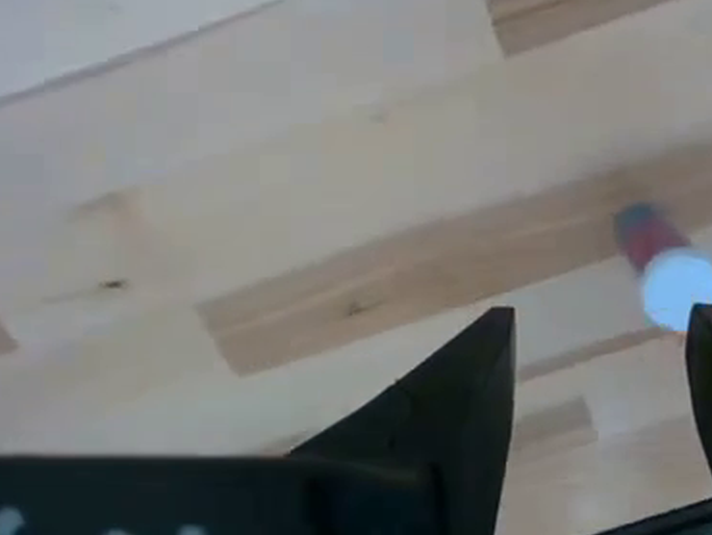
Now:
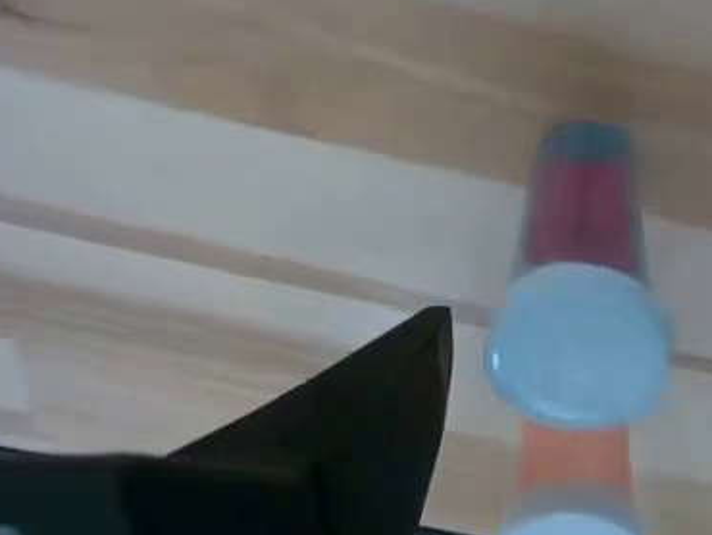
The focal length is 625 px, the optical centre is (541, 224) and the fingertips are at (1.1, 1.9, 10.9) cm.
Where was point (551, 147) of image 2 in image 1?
[619, 226]
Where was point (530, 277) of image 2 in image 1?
[643, 277]
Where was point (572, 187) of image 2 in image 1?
[643, 234]
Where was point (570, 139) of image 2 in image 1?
[628, 217]
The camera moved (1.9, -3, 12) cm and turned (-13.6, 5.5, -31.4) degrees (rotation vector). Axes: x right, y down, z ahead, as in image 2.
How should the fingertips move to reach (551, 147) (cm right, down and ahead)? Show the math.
In image 1: (619, 226)
Lens distortion: small, but there's too little parallax to triangulate reliably
Estimated depth ~ 12.8 cm
Right of the camera = (x - centre x) * depth / focal length = (551 - 541) * 12.8 / 625 = 0.2 cm
Down from the camera = (y - centre y) * depth / focal length = (147 - 224) * 12.8 / 625 = -1.6 cm
From the fingertips = (right, down, depth) - fingertips = (0.2, -1.6, 12.8) - (1.1, 1.9, 10.9) = (-0.9, -3.5, 1.9) cm
Would closing now pinch that exact spot? no
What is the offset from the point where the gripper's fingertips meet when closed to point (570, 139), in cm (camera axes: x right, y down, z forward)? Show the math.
In image 1: (628, 217)
Lens distortion: small
Corrected for the turn = (628, 217) rotated by (13.6, -5.5, 31.4) degrees = (602, 105)
Disparity in y = 105 - 139 = -34 px
Pixels from centre = 105 - 224 = -119 px
Depth = (focal length * move down - pixels from centre * move ahead) / disparity = (625 * (-3) - (-119) * 12) / (-34) = (-1875 - (-1428)) / (-34) = -447 / (-34) = 13.1 cm
Right of the camera = (x - centre x) * depth / focal length = (570 - 541) * 13.1 / 625 = 0.6 cm
Down from the camera = (y - centre y) * depth / focal length = (139 - 224) * 13.1 / 625 = -1.8 cm
From the fingertips = (right, down, depth) - fingertips = (0.6, -1.8, 13.1) - (1.1, 1.9, 10.9) = (-0.5, -3.7, 2.2) cm
Would closing now pinch that exact spot? no
